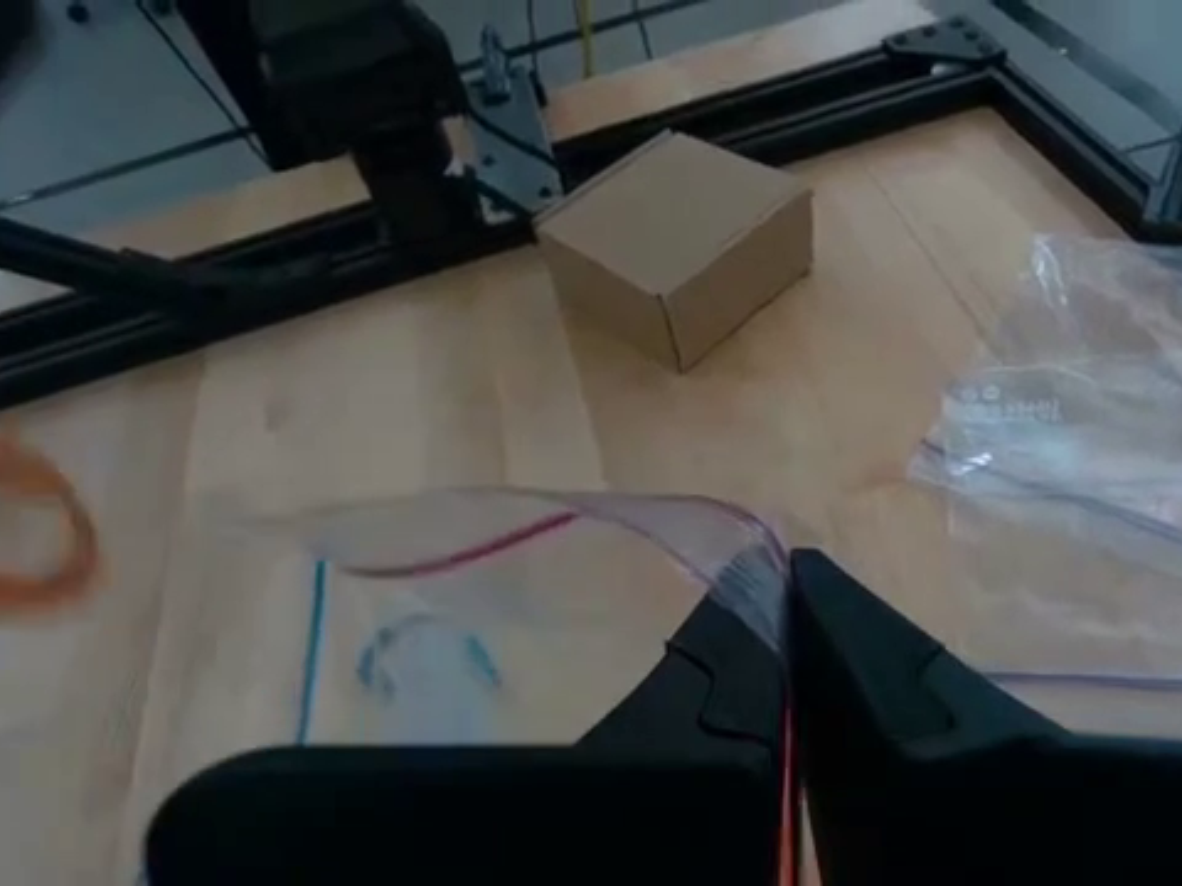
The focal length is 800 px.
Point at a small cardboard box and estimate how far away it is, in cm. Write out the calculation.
Position in the image: (678, 239)
Edges: (585, 316), (766, 167)
Span in the image = √((766 − 585)² + (316 − 167)²) = 234 px
Actual span ≈ 12.4 cm
Depth = focal length × actual span ÷ span in the image = 800 × 12.4 ÷ 234 = 42.4 cm
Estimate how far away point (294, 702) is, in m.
0.329
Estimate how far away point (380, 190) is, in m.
0.461
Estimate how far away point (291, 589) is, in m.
0.366
